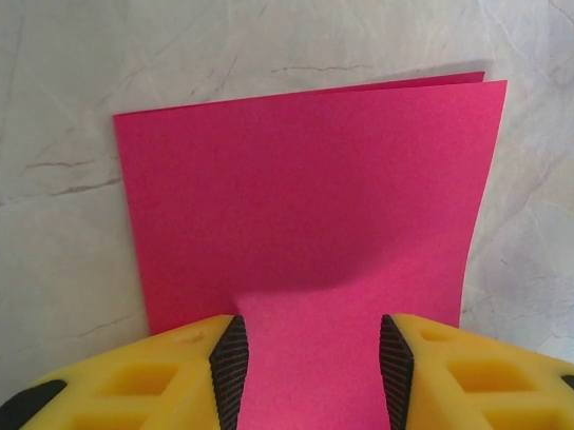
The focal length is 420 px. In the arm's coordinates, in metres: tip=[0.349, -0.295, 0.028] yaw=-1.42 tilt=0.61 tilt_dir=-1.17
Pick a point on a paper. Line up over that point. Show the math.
Paper: at (311, 214)
Where the gripper would land: (290, 315)
Error right in the picture ≈ 0.006 m
Error up in the picture ≈ 0.025 m
Picture right, in the arm's axes = (cos(yaw), sin(yaw)) = (cos(-1.42), sin(-1.42)) = (0.150, -0.989)
Picture up, in the arm's axes = (-sin(yaw), cos(yaw)) = (0.989, 0.150)
Move = error right * picture right + error up * picture up = 0.006 * (0.150, -0.989) + 0.025 * (0.989, 0.150) = (0.026, -0.002) m
Goal = tip + move = (0.349, -0.295) + (0.026, -0.002) = (0.375, -0.297) m
Distance to move = sqrt(0.026^2 + (-0.002)^2) = 0.026 m
Lined up before the move (within 0.02 m)? 0.026 >= 0.02, so no
